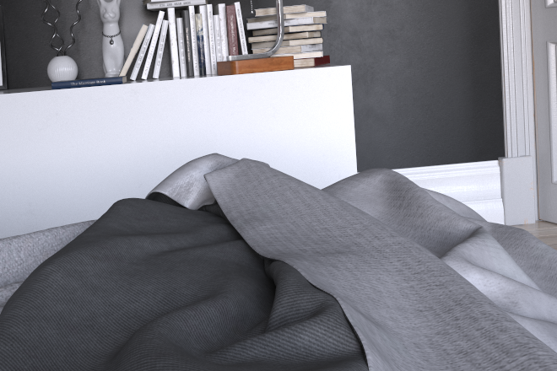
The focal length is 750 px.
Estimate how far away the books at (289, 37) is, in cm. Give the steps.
Endpoints: (248, 41), (321, 34)
Actual span: about 33.6 cm
Apparent span = sqrt((321 - 248)^2 + (41 - 34)^2) = 73 px
Distance = focal length * actual span / apparent span = 750 * 33.6 / 73 = 345.2 cm
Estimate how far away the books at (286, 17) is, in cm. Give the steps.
Endpoints: (247, 21), (325, 16)
Actual span: about 35.6 cm
Apparent span = sqrt((325 - 247)^2 + (21 - 16)^2) = 78 px
Distance = focal length * actual span / apparent span = 750 * 35.6 / 78 = 342.3 cm
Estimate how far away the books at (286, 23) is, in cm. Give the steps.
Endpoints: (246, 26), (326, 19)
Actual span: about 36.5 cm
Apparent span = sqrt((326 - 246)^2 + (26 - 19)^2) = 80 px
Distance = focal length * actual span / apparent span = 750 * 36.5 / 80 = 342.2 cm
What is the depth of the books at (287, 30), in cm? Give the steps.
Endpoints: (250, 32), (323, 27)
Actual span: about 32.8 cm
Apparent span = sqrt((323 - 250)^2 + (32 - 27)^2) = 73 px
Distance = focal length * actual span / apparent span = 750 * 32.8 / 73 = 337.0 cm
